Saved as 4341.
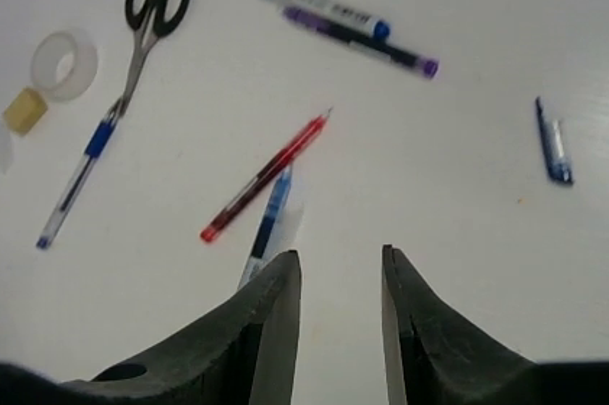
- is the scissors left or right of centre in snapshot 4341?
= left
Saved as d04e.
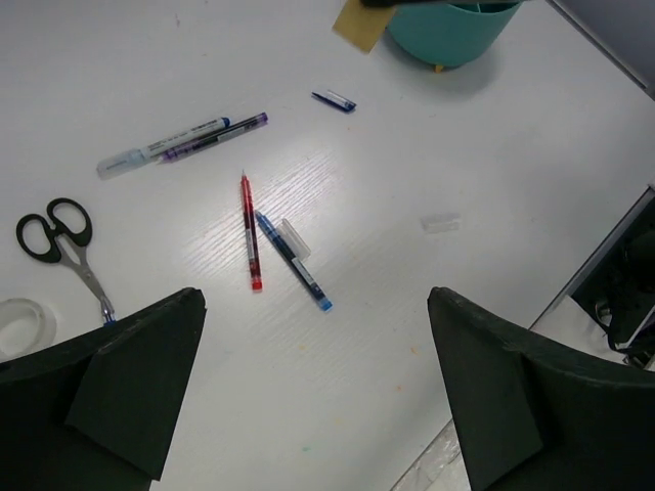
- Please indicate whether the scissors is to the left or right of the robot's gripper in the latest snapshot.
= left
